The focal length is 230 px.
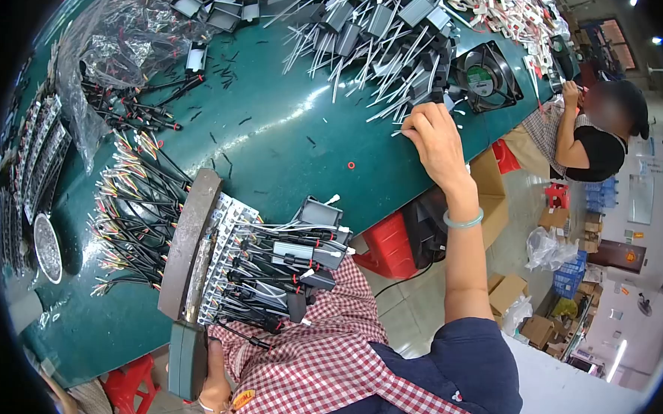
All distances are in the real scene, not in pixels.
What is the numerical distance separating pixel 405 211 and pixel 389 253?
0.403ft

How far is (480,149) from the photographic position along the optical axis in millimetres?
392

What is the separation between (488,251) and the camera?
1415 mm

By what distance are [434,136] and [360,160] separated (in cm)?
11.2

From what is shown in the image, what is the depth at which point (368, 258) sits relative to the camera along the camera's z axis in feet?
2.453

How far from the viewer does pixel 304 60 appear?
288 mm

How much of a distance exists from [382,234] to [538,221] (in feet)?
7.101

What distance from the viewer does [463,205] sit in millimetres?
310

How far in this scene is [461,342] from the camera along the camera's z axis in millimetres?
213

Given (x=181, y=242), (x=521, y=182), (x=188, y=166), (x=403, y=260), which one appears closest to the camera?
(x=181, y=242)

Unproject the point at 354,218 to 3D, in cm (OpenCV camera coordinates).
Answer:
(3.3, 1.7, 33.0)

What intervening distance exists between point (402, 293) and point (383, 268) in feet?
2.247

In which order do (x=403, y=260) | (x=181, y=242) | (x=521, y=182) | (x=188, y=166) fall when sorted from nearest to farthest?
1. (x=181, y=242)
2. (x=188, y=166)
3. (x=403, y=260)
4. (x=521, y=182)

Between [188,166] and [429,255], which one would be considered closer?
[188,166]

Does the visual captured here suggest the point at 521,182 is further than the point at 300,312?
Yes

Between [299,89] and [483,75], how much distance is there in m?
0.315

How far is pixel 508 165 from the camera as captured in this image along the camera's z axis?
2.872ft

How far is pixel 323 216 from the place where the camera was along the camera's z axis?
30.3 cm

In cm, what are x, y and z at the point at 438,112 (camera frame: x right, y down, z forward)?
(15.1, -13.6, 28.5)

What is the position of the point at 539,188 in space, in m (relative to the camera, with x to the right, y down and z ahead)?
(2.053, -0.181, 1.589)

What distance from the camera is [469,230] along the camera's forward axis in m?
0.318

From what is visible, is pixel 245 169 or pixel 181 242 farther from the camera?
pixel 245 169

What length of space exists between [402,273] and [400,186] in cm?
37.9
